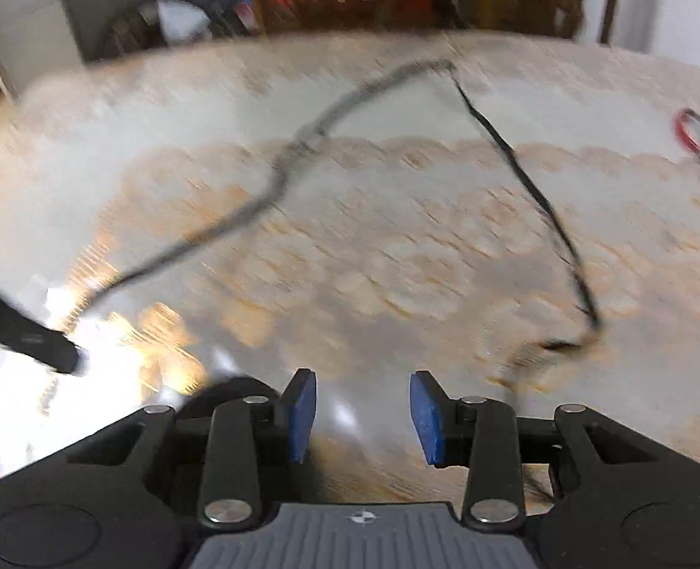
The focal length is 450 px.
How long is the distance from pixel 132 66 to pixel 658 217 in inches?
25.68

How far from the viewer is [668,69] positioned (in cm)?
45.9

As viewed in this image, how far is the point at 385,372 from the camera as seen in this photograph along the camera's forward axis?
0.826 ft

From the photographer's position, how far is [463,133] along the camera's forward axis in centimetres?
37.5

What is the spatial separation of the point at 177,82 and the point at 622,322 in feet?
1.699

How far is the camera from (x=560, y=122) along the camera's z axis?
15.02 inches

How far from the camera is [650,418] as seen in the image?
0.216 m

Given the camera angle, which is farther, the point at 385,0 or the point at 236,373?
the point at 385,0

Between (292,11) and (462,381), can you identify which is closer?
(462,381)

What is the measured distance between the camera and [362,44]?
49.4 cm

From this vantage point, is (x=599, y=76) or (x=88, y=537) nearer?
(x=88, y=537)

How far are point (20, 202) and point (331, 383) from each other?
1.250 ft

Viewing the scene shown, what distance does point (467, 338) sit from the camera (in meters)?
0.260

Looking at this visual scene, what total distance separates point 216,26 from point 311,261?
4.461ft

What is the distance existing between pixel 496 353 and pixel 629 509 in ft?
0.680

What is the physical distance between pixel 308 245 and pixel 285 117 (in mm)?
167

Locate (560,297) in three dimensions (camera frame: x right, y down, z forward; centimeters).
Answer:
(13.5, 0.9, 27.1)

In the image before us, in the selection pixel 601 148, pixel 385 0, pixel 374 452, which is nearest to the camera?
pixel 374 452

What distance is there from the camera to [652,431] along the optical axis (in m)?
0.211

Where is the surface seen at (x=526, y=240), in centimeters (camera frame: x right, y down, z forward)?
(12.2, -3.0, 29.9)

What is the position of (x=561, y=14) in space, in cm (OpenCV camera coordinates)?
(55.5, -71.1, 95.5)

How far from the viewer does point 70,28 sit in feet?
4.597

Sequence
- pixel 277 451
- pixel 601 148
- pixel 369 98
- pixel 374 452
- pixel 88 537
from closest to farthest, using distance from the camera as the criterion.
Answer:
pixel 88 537
pixel 277 451
pixel 374 452
pixel 601 148
pixel 369 98
